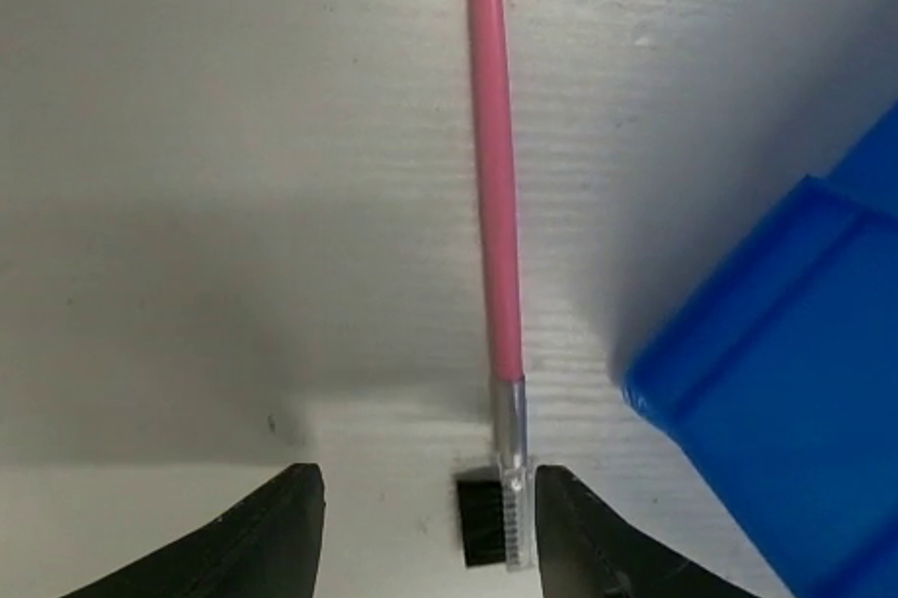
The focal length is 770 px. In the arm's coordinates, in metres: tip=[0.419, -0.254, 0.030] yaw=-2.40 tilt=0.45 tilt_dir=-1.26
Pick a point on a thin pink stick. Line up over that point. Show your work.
Thin pink stick: pixel (489, 38)
Where the gripper would land: (414, 451)
Offset right in the picture ≈ 0.014 m
Offset up in the picture ≈ 0.078 m
Picture right, in the arm's axes = (cos(yaw), sin(yaw)) = (cos(-2.40), sin(-2.40)) = (-0.737, -0.675)
Picture up, in the arm's axes = (-sin(yaw), cos(yaw)) = (0.675, -0.737)
Move = offset right · picture right + offset up · picture up = 0.014 · (-0.737, -0.675) + 0.078 · (0.675, -0.737) = (0.042, -0.067) m
Target = tip + move = (0.419, -0.254) + (0.042, -0.067) = (0.461, -0.321) m
Distance to move = √(0.042² + (-0.067)²) = 0.079 m
Lined up before the move (within 0.02 m)? 0.079 ≥ 0.02, so no
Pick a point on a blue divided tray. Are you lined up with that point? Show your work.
Blue divided tray: pixel (861, 380)
Where the gripper would land: (414, 451)
Offset right in the picture ≈ 0.058 m
Offset up in the picture ≈ 0.035 m
Picture right, in the arm's axes = (cos(yaw), sin(yaw)) = (cos(-2.40), sin(-2.40)) = (-0.737, -0.675)
Picture up, in the arm's axes = (-sin(yaw), cos(yaw)) = (0.675, -0.737)
Move = offset right · picture right + offset up · picture up = 0.058 · (-0.737, -0.675) + 0.035 · (0.675, -0.737) = (-0.019, -0.065) m
Target = tip + move = (0.419, -0.254) + (-0.019, -0.065) = (0.400, -0.319) m
Distance to move = √((-0.019)² + (-0.065)²) = 0.068 m
Lined up (within 0.02 m)? 0.068 ≥ 0.02, so no
